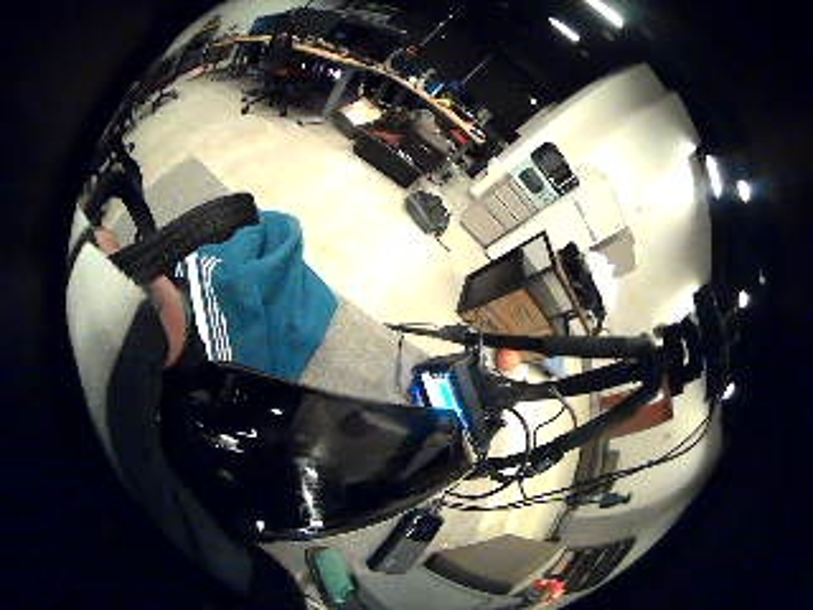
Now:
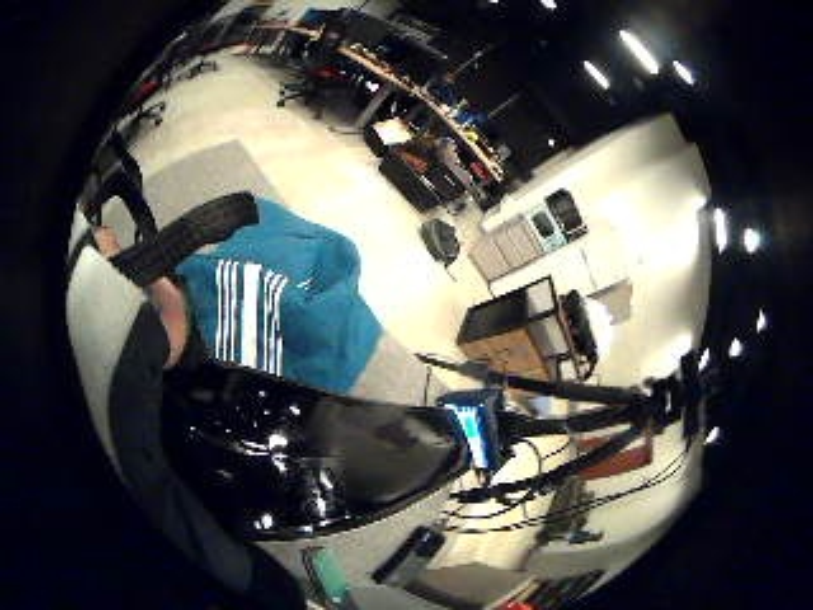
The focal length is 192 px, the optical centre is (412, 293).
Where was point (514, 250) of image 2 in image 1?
[506, 211]
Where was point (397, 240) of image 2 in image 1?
[381, 217]
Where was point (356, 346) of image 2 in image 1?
[308, 318]
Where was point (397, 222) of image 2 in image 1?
[380, 200]
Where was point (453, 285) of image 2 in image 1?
[447, 255]
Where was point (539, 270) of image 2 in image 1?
[534, 228]
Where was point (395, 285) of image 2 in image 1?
[384, 264]
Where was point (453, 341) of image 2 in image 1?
[454, 312]
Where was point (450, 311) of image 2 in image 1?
[447, 281]
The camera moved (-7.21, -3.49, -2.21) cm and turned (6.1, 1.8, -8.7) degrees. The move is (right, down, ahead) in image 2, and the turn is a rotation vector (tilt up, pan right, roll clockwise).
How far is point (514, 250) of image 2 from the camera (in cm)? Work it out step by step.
Same point in image 1: (506, 211)
Lens distortion: too large to triangulate
Depth by eye ≈ 161.6 cm
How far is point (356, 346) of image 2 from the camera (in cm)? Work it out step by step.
Same point in image 1: (308, 318)
Lens distortion: too large to triangulate
Depth by eye ≈ 24.0 cm
